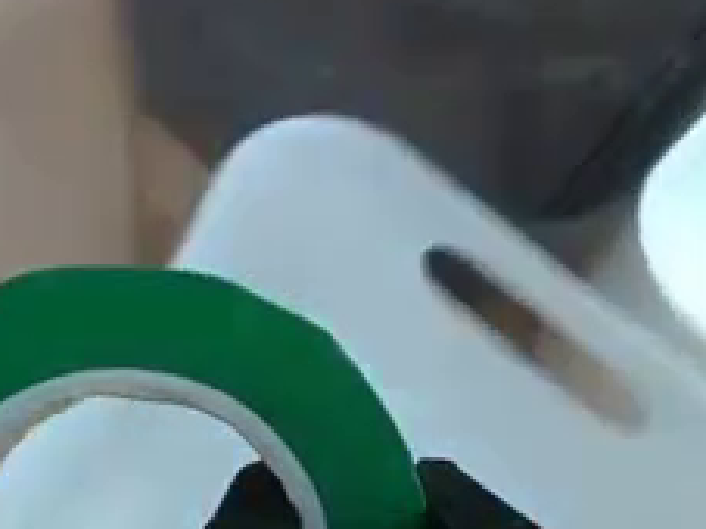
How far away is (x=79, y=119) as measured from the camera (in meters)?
0.282

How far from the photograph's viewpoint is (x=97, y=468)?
241 mm

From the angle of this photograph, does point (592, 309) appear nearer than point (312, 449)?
No

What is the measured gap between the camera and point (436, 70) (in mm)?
316

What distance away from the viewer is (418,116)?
30.8 centimetres

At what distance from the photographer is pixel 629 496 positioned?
0.227 metres

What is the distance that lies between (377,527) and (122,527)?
16.1 cm

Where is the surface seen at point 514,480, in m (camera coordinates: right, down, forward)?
(0.037, 0.051, 0.235)

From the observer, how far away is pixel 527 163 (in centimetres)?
30.9

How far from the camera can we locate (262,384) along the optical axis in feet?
0.311

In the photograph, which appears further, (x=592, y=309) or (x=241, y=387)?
(x=592, y=309)

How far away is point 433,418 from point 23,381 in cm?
15.4

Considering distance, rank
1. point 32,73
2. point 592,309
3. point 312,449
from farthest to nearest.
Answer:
point 32,73 → point 592,309 → point 312,449

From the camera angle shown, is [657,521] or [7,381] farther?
[657,521]

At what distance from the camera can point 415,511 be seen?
9.3cm

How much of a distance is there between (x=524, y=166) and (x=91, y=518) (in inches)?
6.35

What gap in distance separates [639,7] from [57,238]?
0.669ft

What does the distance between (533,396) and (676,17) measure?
0.172 m

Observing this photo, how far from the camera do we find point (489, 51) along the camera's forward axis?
1.062ft

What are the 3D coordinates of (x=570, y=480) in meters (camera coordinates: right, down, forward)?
(0.050, 0.050, 0.232)

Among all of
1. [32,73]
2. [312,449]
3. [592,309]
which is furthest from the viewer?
[32,73]

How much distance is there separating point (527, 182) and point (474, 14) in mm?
60

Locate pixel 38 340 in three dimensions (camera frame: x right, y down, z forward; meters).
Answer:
(-0.030, 0.007, 0.095)
